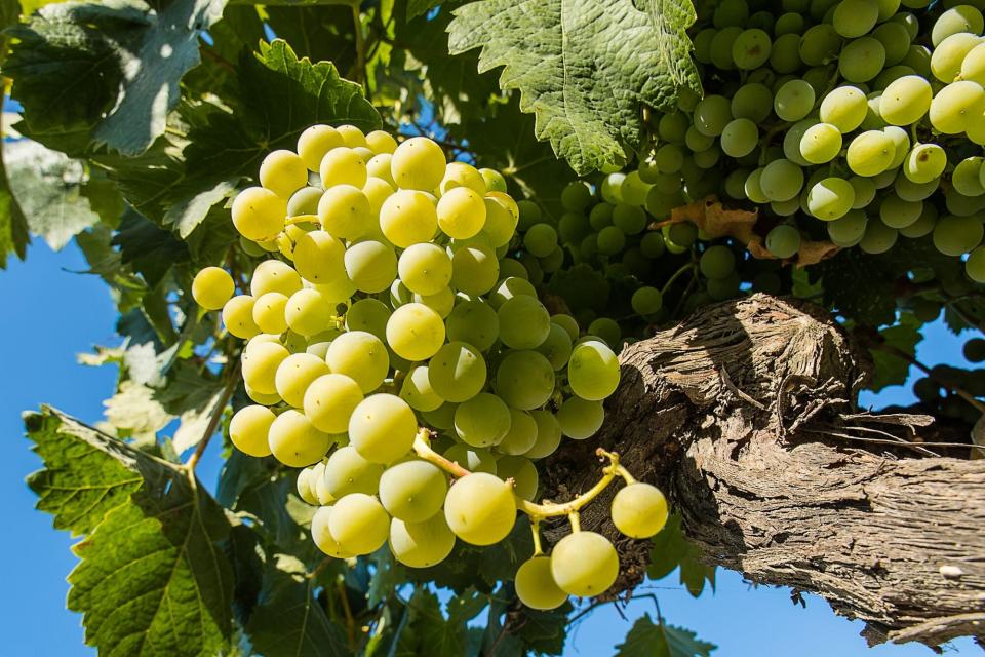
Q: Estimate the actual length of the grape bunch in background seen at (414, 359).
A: 0.152 meters
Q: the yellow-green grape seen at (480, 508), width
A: 0.017 meters
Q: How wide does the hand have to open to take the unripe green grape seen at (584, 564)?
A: 0.015 meters
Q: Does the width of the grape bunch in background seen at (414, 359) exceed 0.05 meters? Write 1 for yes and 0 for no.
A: 1
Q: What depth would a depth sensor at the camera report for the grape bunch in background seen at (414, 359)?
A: 0.244 meters
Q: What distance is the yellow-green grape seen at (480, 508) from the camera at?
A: 0.207 meters
